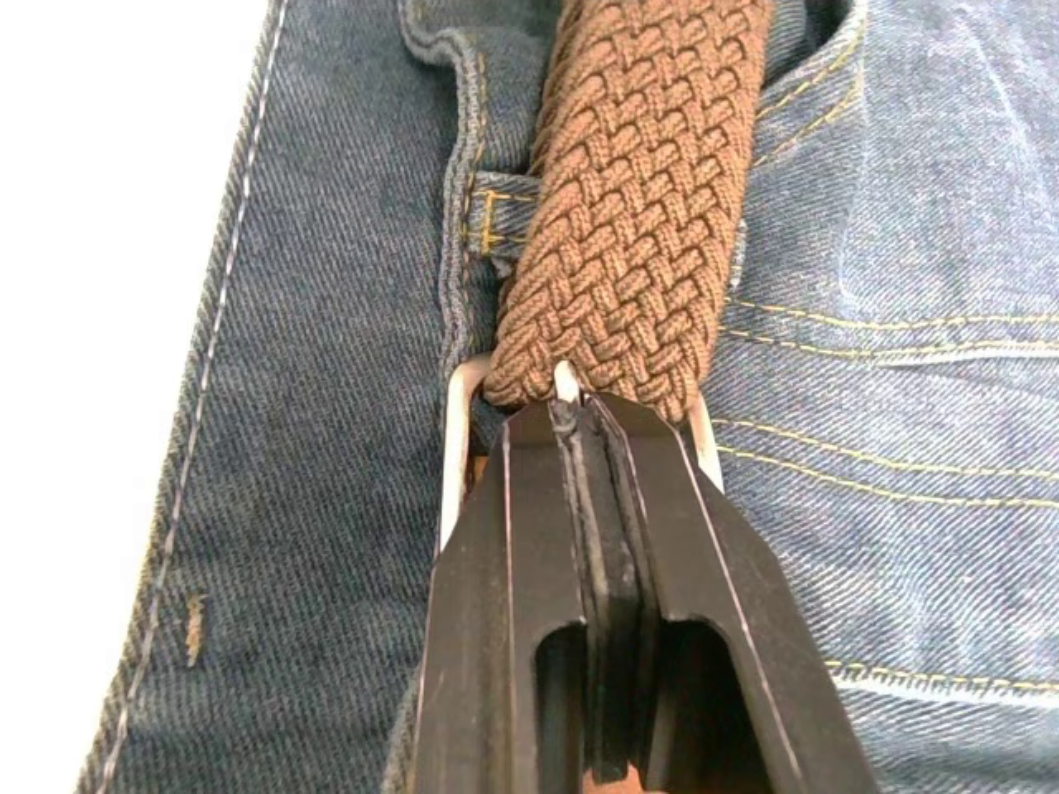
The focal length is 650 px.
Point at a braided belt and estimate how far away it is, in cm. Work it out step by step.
Location: (637, 184)
Edges: (540, 183), (737, 223)
Size in pixels = sqrt((737 - 540)^2 + (223 - 183)^2) = 201 px
True size: about 3.0 cm
Distance from the camera = focal length * true size / size in pixels = 650 * 3.0 / 201 = 9.7 cm
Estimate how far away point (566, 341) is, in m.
0.094
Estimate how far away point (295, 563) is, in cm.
9.2
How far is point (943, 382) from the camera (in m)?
0.127
